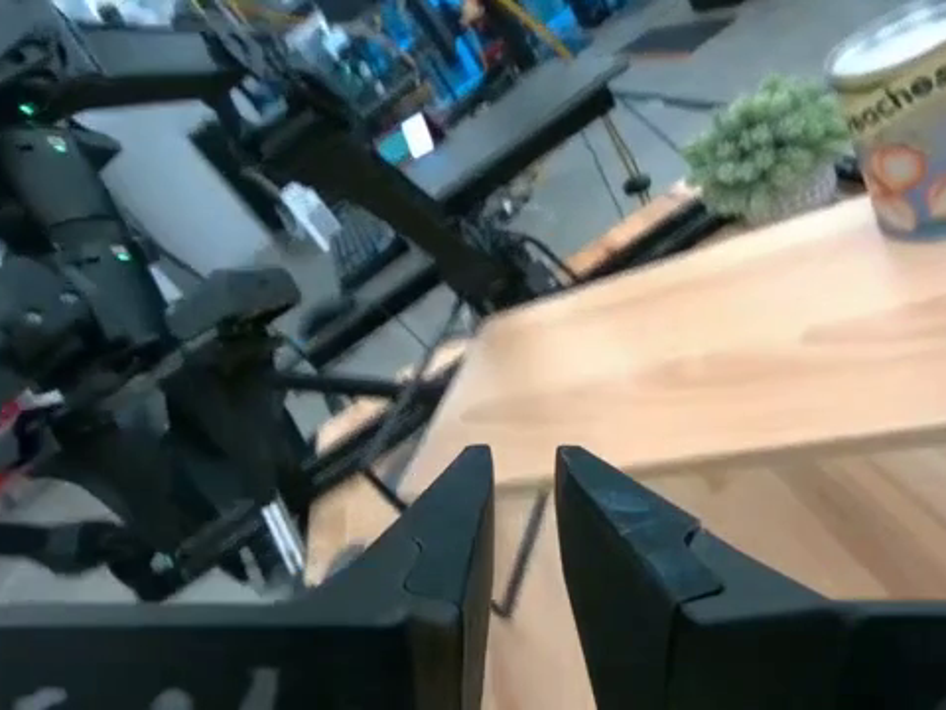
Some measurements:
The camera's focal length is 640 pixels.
Where's the can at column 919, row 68 relative to the claw, left or right? Answer in JSON. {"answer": "right"}
you need to point at the can - up or down in your camera picture? Answer in JSON. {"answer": "up"}
How much more forward travel do the fingers need to be level with the can in millimetres? No need to be exact. Answer in JSON. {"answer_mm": 211}
